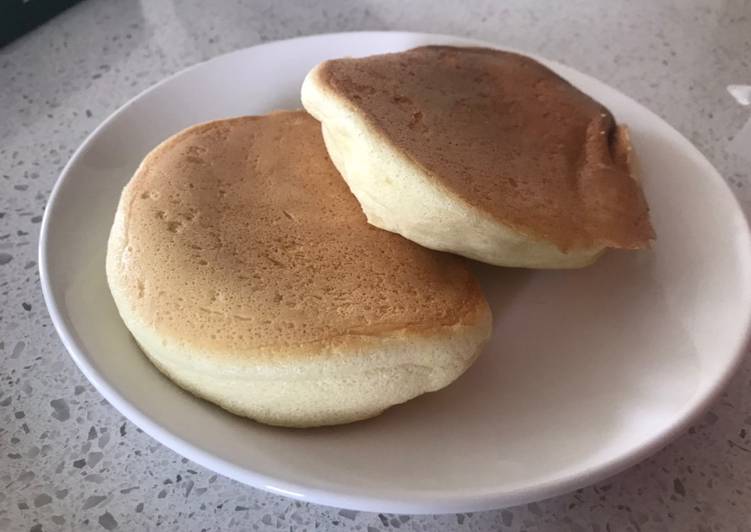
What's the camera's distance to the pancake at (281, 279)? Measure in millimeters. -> 332 mm
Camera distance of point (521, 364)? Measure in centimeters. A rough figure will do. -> 36 cm
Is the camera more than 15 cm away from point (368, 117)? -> yes
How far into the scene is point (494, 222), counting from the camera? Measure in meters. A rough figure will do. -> 0.34 m
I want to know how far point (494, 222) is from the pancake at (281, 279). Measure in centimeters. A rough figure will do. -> 7 cm
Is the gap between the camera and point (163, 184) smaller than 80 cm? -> yes
